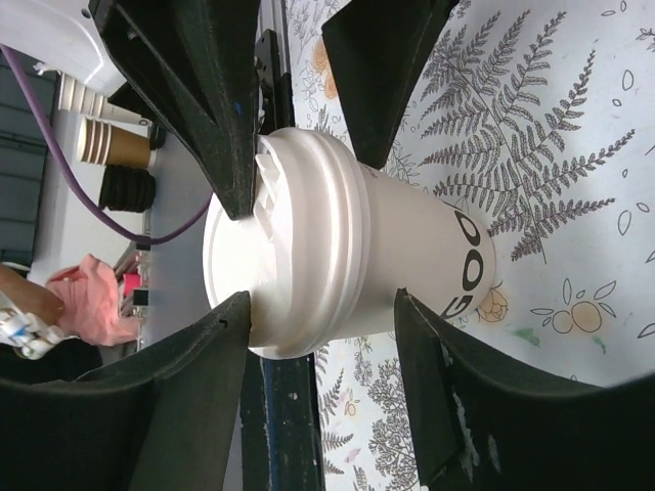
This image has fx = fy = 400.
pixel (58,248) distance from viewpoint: 2010 mm
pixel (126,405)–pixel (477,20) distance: 257 mm
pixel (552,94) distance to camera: 189 mm
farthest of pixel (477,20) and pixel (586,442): Pixel (477,20)
